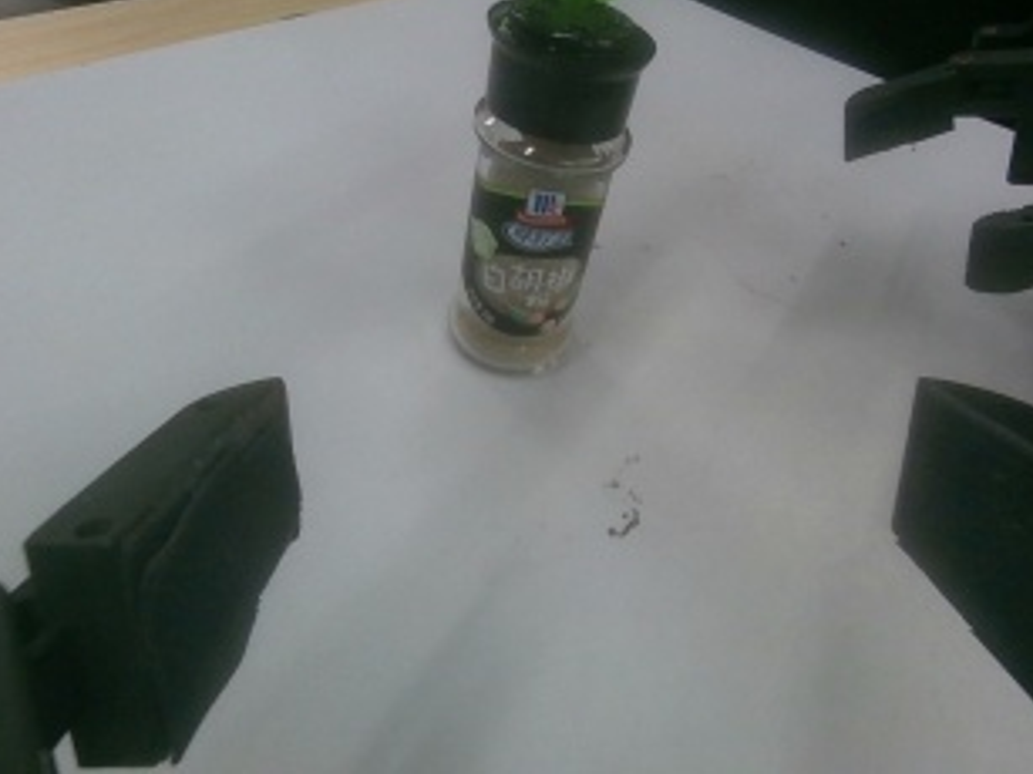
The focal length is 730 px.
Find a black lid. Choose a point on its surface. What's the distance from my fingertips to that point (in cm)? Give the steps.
Where the fingertips would meet: at (587, 418), depth ≈ 11.4 cm
Black lid: at (570, 52), depth ≈ 16.6 cm
Ahead = object depth - fingertip depth = 16.6 - 11.4 = 5.2 cm
Right of the fingertips ≈ 0.1 cm
Down from the fingertips ≈ -8.0 cm
Straight-line distance = √(ahead² + right² + down²) = √(5.2² + 0.1² + (-8.0)²) = 9.5 cm
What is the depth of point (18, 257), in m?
0.232
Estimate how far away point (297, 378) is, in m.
0.219
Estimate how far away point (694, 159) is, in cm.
36.3
